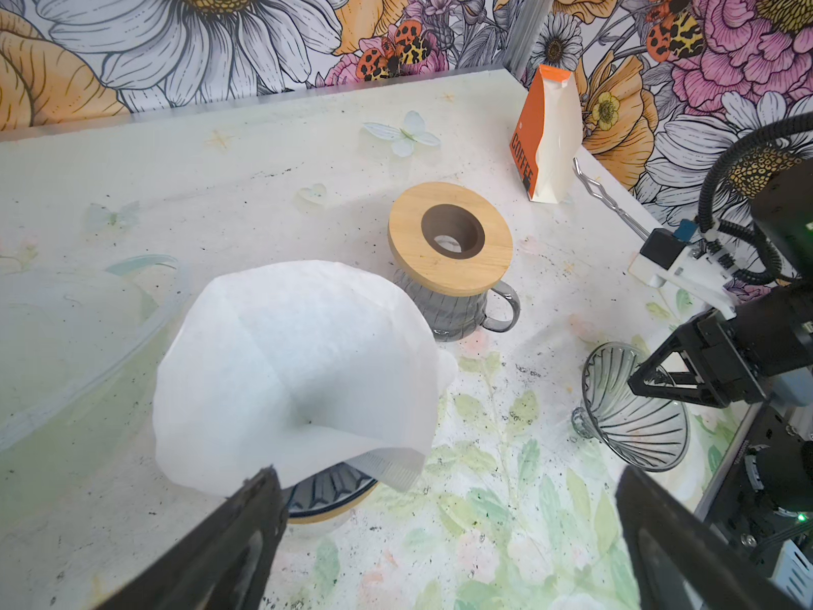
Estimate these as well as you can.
What side-to-side motion aligns the claw with the round wooden collar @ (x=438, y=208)? 0.9 cm to the left
What side-to-side motion aligns the claw with the white paper coffee filter? 8.3 cm to the left
Compute the distance along the gripper's forward axis from the finger tips to the white paper coffee filter. 9.4 cm
What's the along-axis gap between the gripper tips and the round wooden collar? 26.9 cm
